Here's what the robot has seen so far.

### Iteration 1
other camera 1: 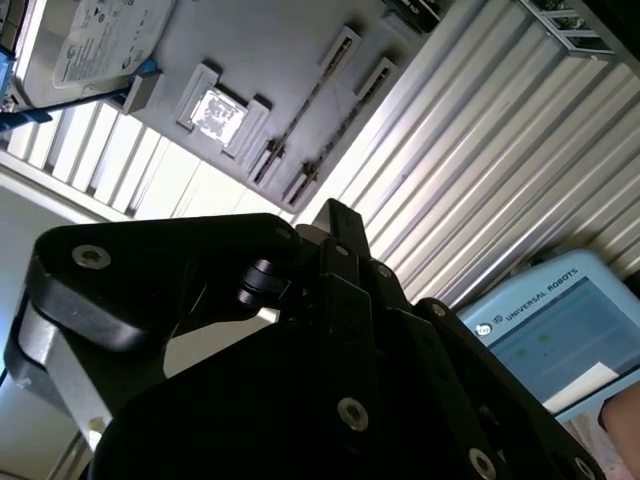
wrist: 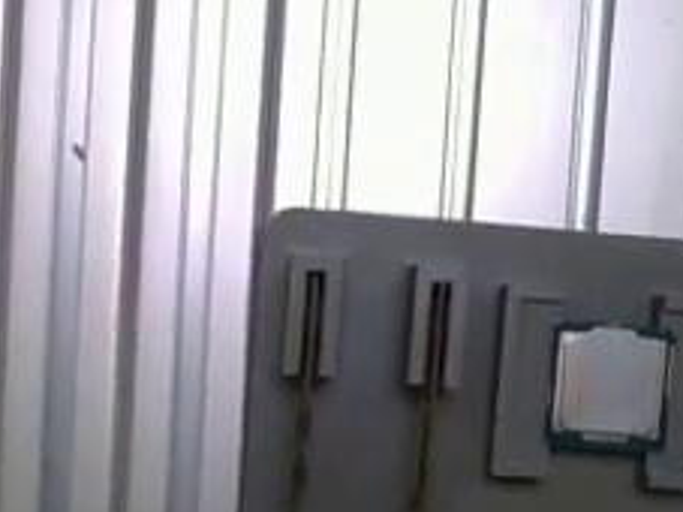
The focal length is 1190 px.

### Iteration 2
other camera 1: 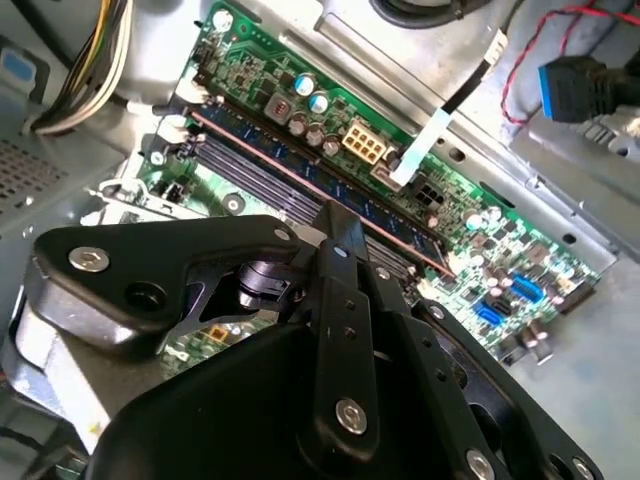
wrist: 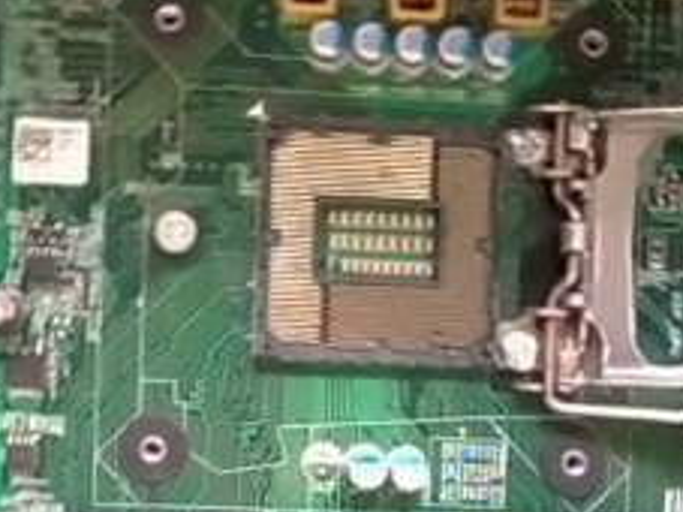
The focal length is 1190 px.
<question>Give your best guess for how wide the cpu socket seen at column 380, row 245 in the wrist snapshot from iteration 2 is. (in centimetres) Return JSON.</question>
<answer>{"result_cm": 4.0}</answer>
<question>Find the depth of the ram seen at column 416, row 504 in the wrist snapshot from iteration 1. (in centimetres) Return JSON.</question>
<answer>{"result_cm": 36.1}</answer>
